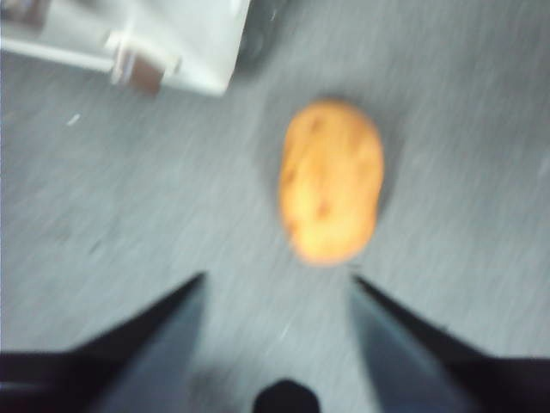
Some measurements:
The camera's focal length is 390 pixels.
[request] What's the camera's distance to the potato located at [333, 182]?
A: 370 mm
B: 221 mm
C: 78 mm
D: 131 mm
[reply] B
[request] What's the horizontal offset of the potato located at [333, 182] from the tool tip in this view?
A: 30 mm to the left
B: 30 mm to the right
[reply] B
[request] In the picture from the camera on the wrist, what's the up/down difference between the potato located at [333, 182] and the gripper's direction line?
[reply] 5 mm up
